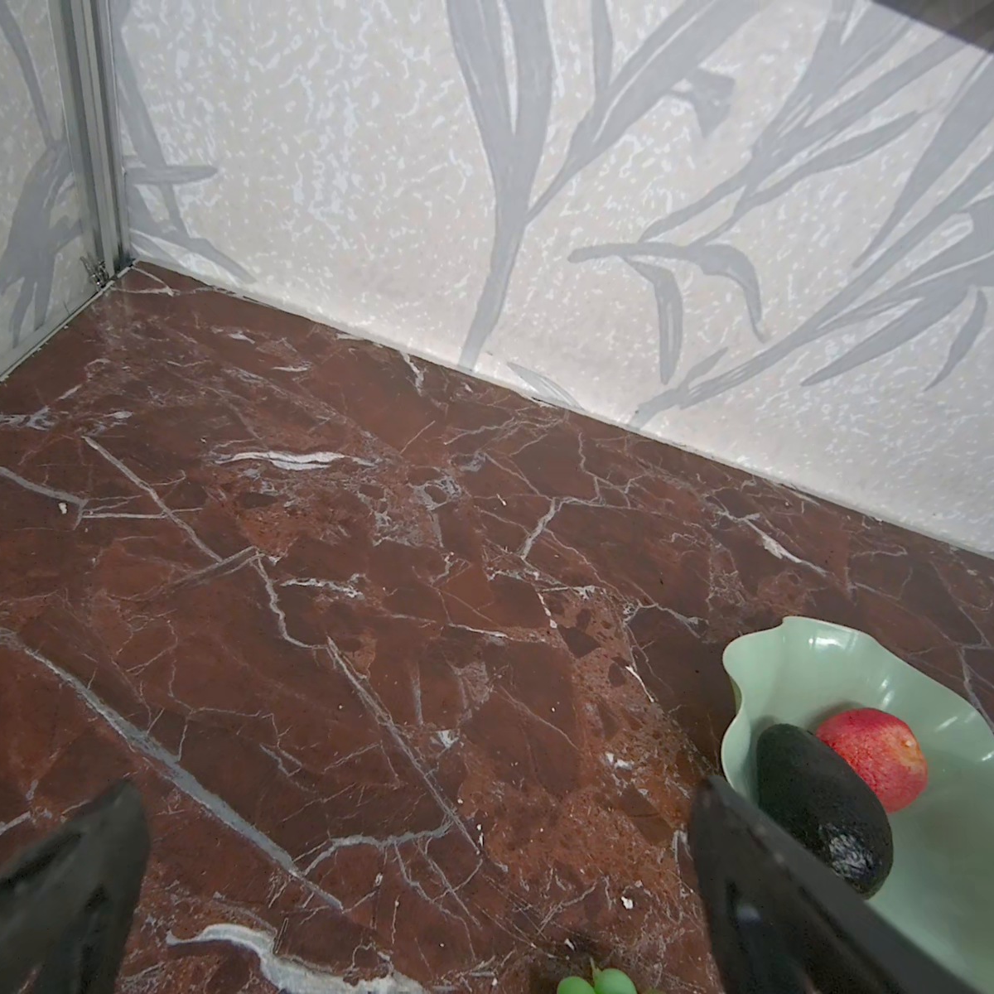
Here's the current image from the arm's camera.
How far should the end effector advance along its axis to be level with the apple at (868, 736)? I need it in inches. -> 7 inches.
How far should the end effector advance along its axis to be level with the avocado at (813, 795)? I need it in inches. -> 6 inches.
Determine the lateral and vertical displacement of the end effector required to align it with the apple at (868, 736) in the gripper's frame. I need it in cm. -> Right: 29 centimetres; down: 20 centimetres.
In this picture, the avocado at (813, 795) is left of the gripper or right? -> Right.
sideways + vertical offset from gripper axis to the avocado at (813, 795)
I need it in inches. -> Right: 9 inches; down: 8 inches.
